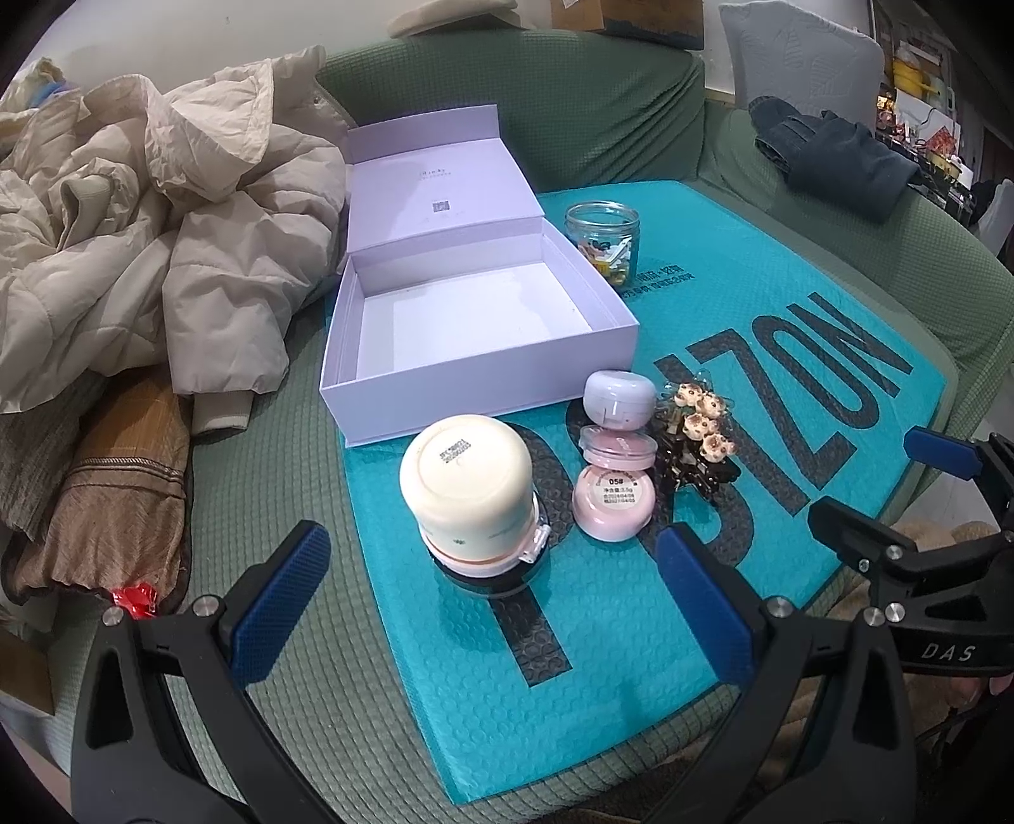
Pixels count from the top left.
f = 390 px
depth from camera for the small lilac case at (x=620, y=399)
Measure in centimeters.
23.8 cm.

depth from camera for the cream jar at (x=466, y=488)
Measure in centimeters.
14.1 cm.

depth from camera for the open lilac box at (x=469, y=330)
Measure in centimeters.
35.3 cm.

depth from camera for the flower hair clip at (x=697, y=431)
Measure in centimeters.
21.8 cm.

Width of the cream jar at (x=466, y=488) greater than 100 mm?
No.

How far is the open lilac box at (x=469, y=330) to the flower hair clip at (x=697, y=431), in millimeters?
219 mm.

